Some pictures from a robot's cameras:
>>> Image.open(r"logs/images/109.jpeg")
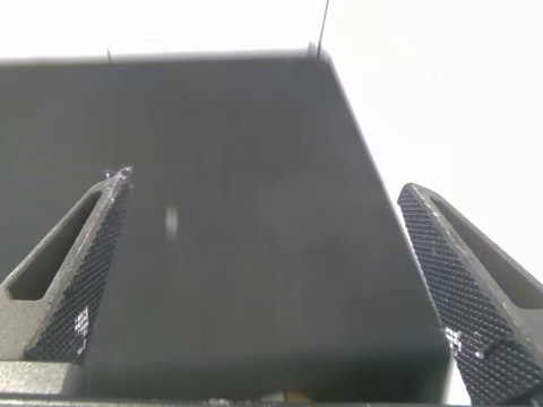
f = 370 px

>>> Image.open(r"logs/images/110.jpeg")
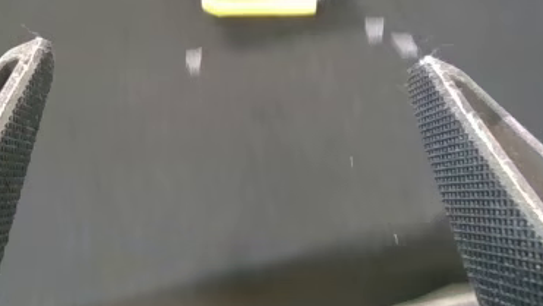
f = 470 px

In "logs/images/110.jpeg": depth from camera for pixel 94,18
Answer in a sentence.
The estimated depth of pixel 94,18 from the camera is 55.7 centimetres.
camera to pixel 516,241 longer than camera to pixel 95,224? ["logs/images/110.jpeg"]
Nope.
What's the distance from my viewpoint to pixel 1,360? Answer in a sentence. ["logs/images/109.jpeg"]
As far as I can tell, pixel 1,360 is 6.2 centimetres from the camera.
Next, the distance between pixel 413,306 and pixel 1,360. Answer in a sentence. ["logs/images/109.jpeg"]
The actual distance between pixel 413,306 and pixel 1,360 is close to 41.6 centimetres.
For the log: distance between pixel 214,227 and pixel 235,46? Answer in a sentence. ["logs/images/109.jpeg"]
Pixel 214,227 and pixel 235,46 are 46.4 centimetres apart.
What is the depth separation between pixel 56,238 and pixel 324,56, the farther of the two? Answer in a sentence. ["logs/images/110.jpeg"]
Seen from the camera, pixel 324,56 lies further off than pixel 56,238 by about 13.3 centimetres.
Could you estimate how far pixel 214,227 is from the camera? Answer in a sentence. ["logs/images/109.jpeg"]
The z-distance from the camera to pixel 214,227 is 46.1 centimetres.
